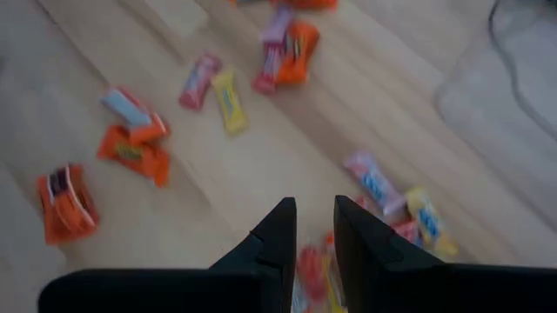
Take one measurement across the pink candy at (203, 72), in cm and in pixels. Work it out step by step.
True size ≈ 6.3 cm
Edge pixels: (187, 107), (213, 54)
Size in the image = sqrt((213 - 187)^2 + (107 - 54)^2) = 59 px
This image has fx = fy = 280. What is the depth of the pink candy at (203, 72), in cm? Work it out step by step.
Distance from the camera = focal length * true size / size in the image = 280 * 6.3 / 59 = 29.9 cm
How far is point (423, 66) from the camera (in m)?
0.282
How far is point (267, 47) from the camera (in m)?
0.289
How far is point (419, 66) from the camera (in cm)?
28.3
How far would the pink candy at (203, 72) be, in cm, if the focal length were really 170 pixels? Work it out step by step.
Distance from the camera = focal length * true size / size in the image = 170 * 6.3 / 59 = 18.2 cm
